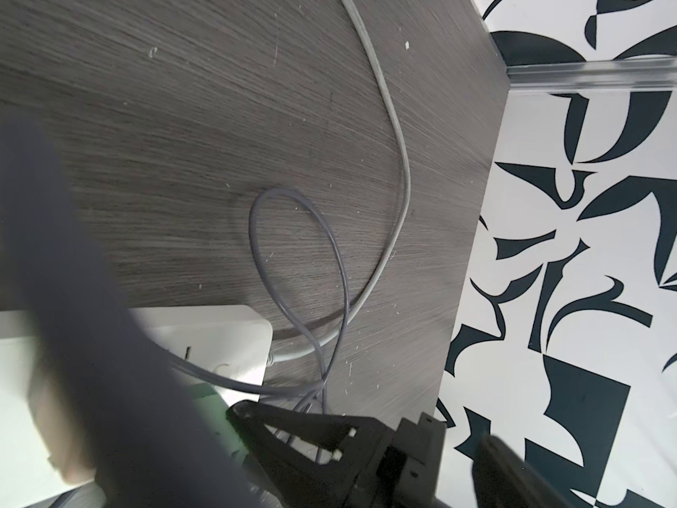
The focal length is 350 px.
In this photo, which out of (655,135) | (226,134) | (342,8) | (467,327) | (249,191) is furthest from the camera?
(467,327)

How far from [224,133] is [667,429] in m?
0.800

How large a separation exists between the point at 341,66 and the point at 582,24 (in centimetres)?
47.0

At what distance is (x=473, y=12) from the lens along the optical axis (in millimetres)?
474

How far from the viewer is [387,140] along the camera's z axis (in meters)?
0.366

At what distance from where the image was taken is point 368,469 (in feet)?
0.465

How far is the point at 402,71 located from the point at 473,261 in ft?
1.681

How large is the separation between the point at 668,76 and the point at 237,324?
2.490 feet

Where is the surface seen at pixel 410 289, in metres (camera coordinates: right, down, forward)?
(0.100, 0.046, 0.498)

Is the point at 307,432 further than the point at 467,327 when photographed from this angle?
No

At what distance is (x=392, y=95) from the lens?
35.5 centimetres

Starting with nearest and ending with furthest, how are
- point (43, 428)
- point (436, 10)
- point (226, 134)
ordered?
point (43, 428)
point (226, 134)
point (436, 10)

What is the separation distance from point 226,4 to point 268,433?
213mm

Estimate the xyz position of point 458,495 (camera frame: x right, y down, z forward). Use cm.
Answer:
(27.1, 51.3, 79.7)

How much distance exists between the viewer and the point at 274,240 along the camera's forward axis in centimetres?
26.4

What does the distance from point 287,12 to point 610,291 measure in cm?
69.1

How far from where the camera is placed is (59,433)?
135mm

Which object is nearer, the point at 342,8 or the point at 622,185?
the point at 342,8

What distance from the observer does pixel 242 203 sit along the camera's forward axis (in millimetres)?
233

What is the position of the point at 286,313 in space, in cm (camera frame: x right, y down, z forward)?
(-4.3, 4.6, 29.0)

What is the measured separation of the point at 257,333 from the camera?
0.743 ft

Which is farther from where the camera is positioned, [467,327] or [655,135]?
[467,327]

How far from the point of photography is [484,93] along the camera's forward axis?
0.572 meters
